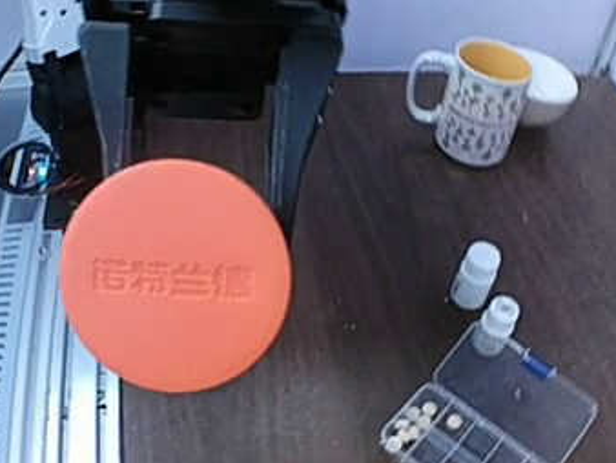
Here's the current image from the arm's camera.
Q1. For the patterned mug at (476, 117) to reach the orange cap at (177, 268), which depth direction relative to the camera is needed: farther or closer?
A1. closer

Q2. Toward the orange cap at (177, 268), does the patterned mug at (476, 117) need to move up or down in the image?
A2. down

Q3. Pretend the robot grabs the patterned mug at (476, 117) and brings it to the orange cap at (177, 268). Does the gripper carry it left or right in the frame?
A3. left

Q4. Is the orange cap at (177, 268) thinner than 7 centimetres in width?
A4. yes

